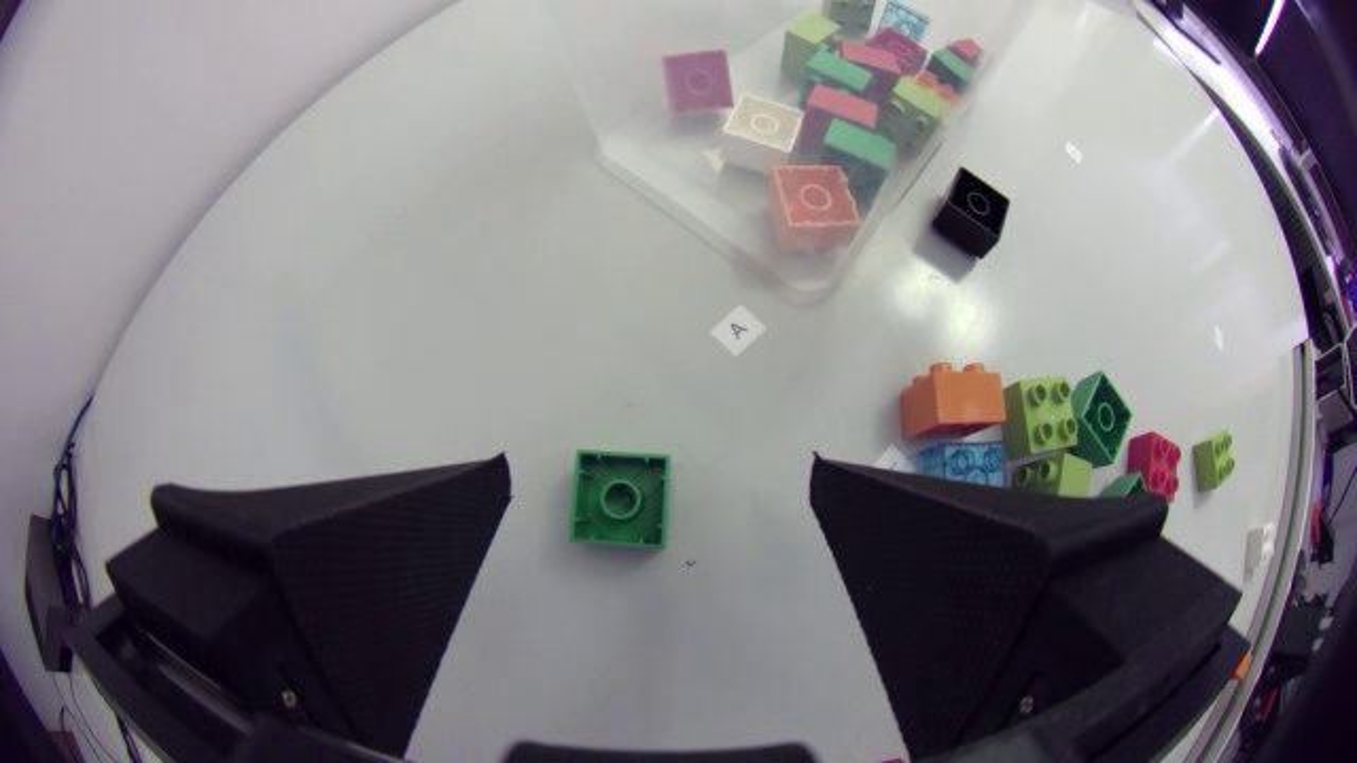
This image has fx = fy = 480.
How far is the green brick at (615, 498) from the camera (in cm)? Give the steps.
Actual span ≈ 3.1 cm
Edges: (575, 496), (666, 502)
Span in the image = sqrt((666 - 575)^2 + (502 - 496)^2) = 91 px
Depth = focal length * actual span / span in the image = 480 * 3.1 / 91 = 16.4 cm
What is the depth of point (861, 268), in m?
0.199
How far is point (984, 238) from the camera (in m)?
0.181
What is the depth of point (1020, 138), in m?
0.228
